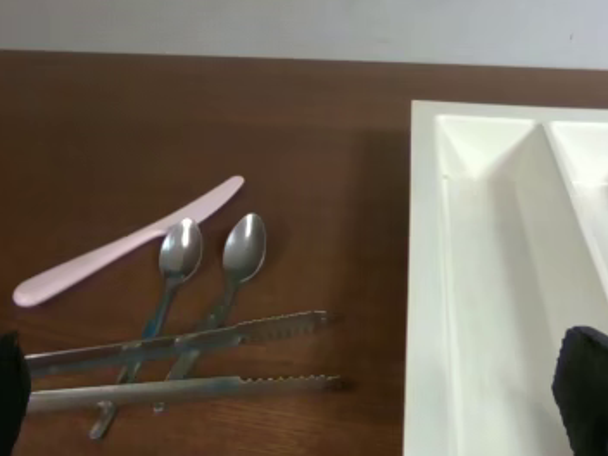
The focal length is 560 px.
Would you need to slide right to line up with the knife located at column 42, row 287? Nope.
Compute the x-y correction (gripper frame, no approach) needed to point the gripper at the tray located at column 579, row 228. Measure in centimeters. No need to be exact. To center the tray located at column 579, row 228 on the tool axis, the gripper moves 15 cm right and 9 cm down.
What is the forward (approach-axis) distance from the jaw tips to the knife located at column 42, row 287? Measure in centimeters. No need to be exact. The approach-axis offset between the TCP and the knife located at column 42, row 287 is 20 cm.
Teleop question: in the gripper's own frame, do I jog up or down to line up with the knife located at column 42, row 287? To aim directly at the knife located at column 42, row 287, the end effector must shift, in its own frame, down.
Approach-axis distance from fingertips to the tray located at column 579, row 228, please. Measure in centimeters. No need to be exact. Depth-wise, along the approach, the tray located at column 579, row 228 lies in front of the fingers by 19 cm.
